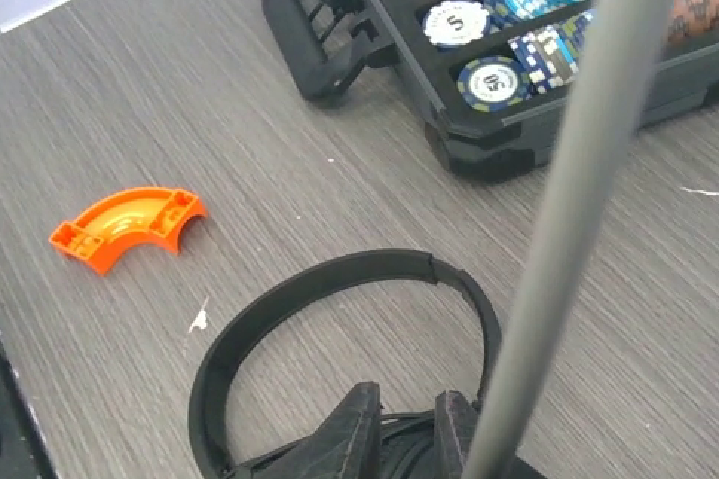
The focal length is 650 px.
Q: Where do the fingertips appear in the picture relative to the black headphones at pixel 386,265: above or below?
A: Below.
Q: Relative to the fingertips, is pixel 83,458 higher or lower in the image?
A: Lower.
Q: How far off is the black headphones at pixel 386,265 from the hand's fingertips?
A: Approximately 19.5 cm.
